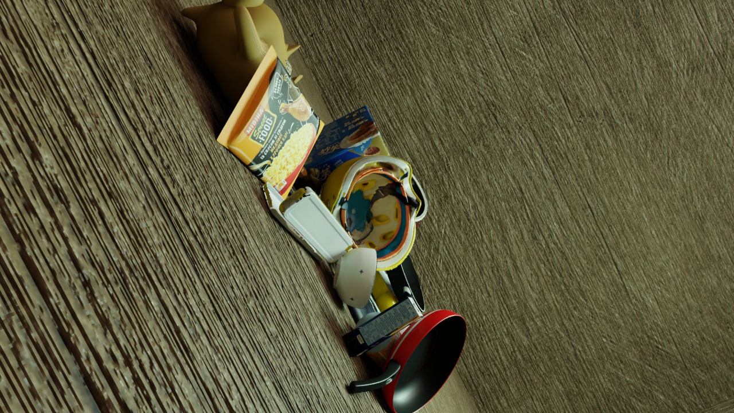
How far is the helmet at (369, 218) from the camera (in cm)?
110.2
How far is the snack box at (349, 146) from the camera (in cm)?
119.1
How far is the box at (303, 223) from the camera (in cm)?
88.3
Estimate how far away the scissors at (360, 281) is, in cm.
112.9
